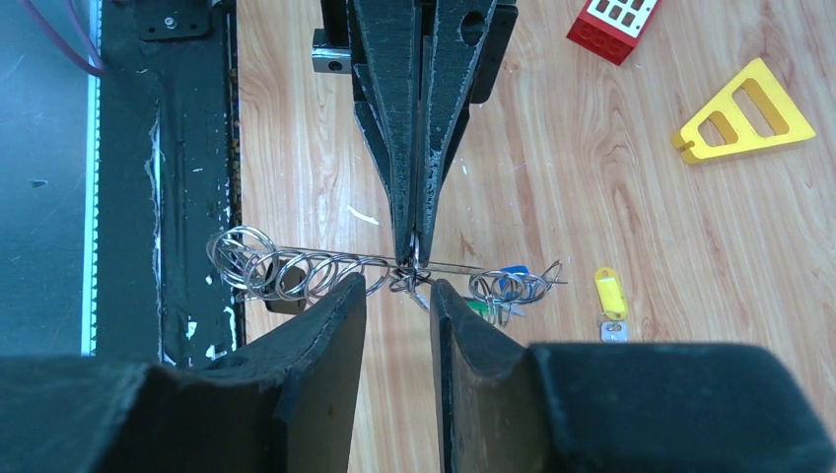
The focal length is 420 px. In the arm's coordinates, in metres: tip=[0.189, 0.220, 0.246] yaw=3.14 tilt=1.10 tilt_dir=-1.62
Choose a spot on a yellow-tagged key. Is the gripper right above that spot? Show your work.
Yellow-tagged key: at (607, 283)
Spot straight below the gripper: (387, 313)
Offset right in the image ≈ 0.201 m
Offset up in the image ≈ 0.025 m
Image right, in the arm's axes = (cos(yaw), sin(yaw)) = (cos(3.14), sin(3.14)) = (-1.000, 0.002)
Image up, in the arm's axes = (-sin(yaw), cos(yaw)) = (-0.002, -1.000)
Move = offset right × image right + offset up × image up = 0.201 × (-1.000, 0.002) + 0.025 × (-0.002, -1.000) = (-0.201, -0.025) m
Target = tip + move = (0.189, 0.220) + (-0.201, -0.025) = (-0.012, 0.195) m
Length of the move = √((-0.201)² + (-0.025)²) = 0.203 m
Lined up (within 0.02 m)? 0.203 ≥ 0.02, so no
